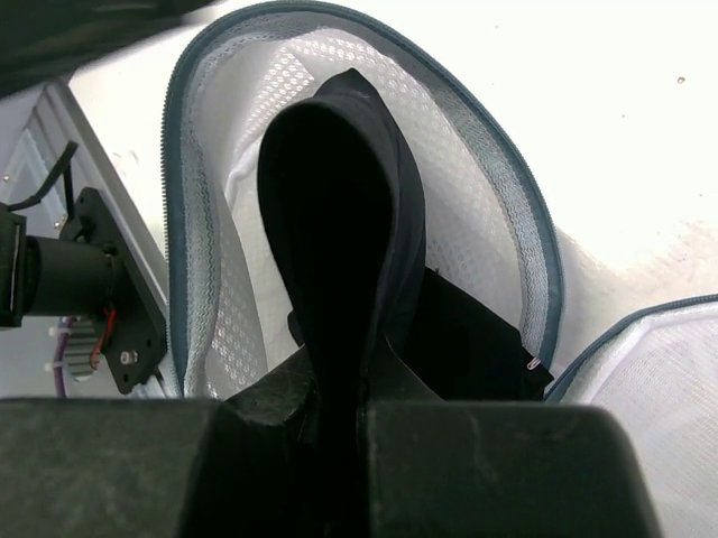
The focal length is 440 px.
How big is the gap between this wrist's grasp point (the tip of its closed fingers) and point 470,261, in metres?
0.088

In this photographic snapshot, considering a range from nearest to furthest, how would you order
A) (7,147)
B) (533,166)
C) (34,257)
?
(533,166) → (34,257) → (7,147)

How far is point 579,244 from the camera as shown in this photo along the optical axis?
189 millimetres

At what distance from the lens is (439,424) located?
3.3cm

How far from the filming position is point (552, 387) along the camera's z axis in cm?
18.9

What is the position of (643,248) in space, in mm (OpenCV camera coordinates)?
(111, -7, 176)

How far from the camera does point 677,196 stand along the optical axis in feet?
0.564

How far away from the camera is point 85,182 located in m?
0.429

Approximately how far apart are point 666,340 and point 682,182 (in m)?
0.062

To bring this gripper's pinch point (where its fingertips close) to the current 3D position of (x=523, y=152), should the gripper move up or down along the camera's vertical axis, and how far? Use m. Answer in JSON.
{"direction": "up", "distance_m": 0.072}

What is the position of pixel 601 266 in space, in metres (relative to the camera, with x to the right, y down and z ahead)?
(0.098, 0.000, 0.184)

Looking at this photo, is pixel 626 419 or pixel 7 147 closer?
pixel 626 419

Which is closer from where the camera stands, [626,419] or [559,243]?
[626,419]

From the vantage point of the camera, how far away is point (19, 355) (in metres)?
0.480

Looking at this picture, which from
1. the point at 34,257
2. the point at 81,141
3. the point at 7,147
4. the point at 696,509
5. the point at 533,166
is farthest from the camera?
the point at 7,147

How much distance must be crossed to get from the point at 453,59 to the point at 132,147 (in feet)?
1.002

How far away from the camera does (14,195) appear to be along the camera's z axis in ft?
1.740

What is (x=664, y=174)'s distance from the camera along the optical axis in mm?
175

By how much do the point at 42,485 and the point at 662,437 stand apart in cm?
19.9

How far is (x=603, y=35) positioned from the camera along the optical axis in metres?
0.192

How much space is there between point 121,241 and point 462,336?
31.3cm

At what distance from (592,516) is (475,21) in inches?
9.73

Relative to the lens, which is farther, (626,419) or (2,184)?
(2,184)

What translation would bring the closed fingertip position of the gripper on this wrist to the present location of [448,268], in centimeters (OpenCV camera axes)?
(4.5, -1.8, 7.1)

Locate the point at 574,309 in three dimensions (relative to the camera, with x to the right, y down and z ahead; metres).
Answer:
(0.088, 0.019, 0.188)

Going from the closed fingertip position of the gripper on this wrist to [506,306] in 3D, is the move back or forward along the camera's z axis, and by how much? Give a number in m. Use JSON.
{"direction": "forward", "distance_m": 0.053}

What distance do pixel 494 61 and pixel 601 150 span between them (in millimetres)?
72
